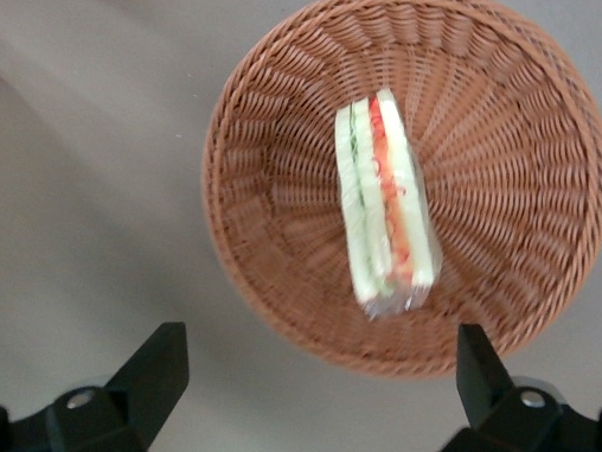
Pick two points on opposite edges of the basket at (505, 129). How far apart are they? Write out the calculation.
True span ~ 28.9 cm
Opposite edges: (213, 240), (598, 117)
Span in pixels = sqrt((598 - 213)**2 + (240 - 117)**2) = 404 px
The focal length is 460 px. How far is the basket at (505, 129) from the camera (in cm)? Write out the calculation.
Depth = focal length * true span / span in pixels = 460 * 28.9 / 404 = 32.9 cm
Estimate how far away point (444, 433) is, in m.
0.43
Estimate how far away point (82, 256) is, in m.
0.43
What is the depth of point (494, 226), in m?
0.36
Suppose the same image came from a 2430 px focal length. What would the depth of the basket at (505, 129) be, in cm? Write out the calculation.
Depth = focal length * true span / span in pixels = 2430 * 28.9 / 404 = 173.8 cm
